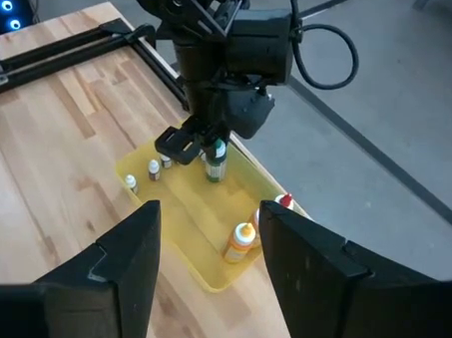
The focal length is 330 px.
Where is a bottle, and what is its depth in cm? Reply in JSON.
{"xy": [243, 234], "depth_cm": 43.0}
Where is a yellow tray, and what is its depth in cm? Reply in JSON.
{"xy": [206, 205], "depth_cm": 56.0}
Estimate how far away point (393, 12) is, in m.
2.491
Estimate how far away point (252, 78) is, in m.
0.357
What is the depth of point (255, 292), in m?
0.487
